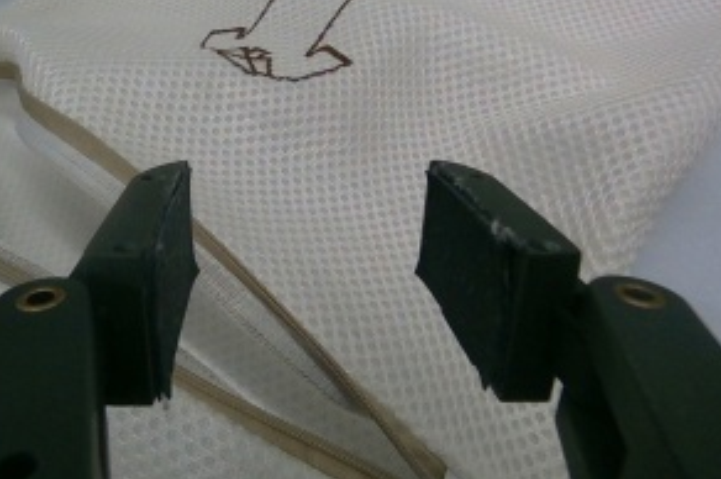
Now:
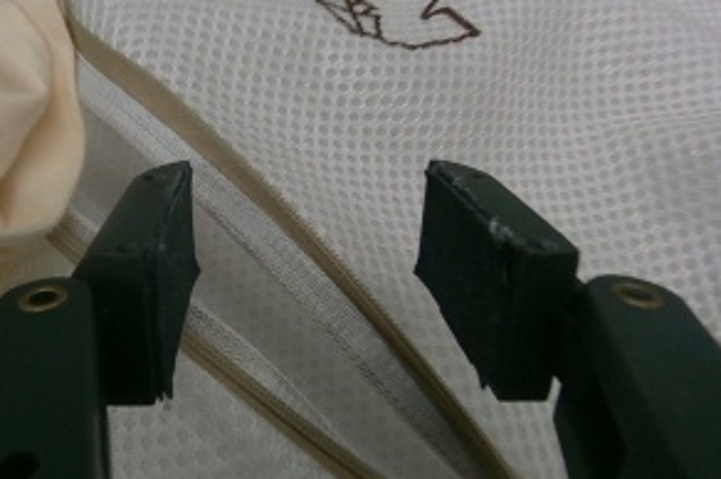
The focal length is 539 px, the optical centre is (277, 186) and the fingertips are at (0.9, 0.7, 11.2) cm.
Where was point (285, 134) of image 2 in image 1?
[193, 160]
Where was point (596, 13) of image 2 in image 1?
[449, 36]
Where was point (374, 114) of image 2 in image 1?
[267, 136]
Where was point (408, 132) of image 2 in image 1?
[296, 147]
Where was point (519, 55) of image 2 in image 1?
[387, 76]
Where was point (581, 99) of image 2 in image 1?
[445, 106]
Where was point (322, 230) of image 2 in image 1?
[227, 237]
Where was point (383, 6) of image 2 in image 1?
[275, 50]
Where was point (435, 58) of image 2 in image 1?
[314, 86]
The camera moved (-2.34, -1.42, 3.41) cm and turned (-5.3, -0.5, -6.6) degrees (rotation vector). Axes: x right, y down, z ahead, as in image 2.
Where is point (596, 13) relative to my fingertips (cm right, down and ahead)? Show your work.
Match in image 1: (449, 36)
Lens distortion: small
Corrected for the turn = (449, 36) rotated by (5.3, 0.5, 6.6) degrees = (479, 2)
Disparity in x = 479 - 596 = -117 px
Pixels from centre = 479 - 277 = 202 px
Depth = (focal length * move right - pixels from centre * move ahead) / disparity = (539 * (-2.34) - 202 * 3.41) / (-117) = (-1261.26 - 688.82) / (-117) = -1950.08 / (-117) = 16.7 cm
Right of the camera = (x - centre x) * depth / focal length = (596 - 277) * 16.7 / 539 = 9.9 cm
Down from the camera = (y - centre y) * depth / focal length = (13 - 186) * 16.7 / 539 = -5.4 cm
From the fingertips = (right, down, depth) - fingertips = (9.9, -5.4, 16.7) - (0.9, 0.7, 11.2) = (9.0, -6.1, 5.5) cm
Would closing now pinch that exact spot? no
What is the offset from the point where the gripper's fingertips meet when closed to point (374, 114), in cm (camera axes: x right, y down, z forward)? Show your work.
Match in image 1: (267, 136)
Lens distortion: small
Corrected for the turn = (267, 136) rotated by (5.3, 0.5, 6.6) degrees = (280, 85)
Disparity in x = 280 - 374 = -94 px
Pixels from centre = 280 - 277 = 3 px
Depth = (focal length * move right - pixels from centre * move ahead) / disparity = (539 * (-2.34) - 3 * 3.41) / (-94) = (-1261.26 - 10.23) / (-94) = -1271.49 / (-94) = 13.5 cm
Right of the camera = (x - centre x) * depth / focal length = (374 - 277) * 13.5 / 539 = 2.4 cm
Down from the camera = (y - centre y) * depth / focal length = (114 - 186) * 13.5 / 539 = -1.8 cm
From the fingertips = (right, down, depth) - fingertips = (2.4, -1.8, 13.5) - (0.9, 0.7, 11.2) = (1.5, -2.5, 2.3) cm
Would closing now pinch that exact spot? no
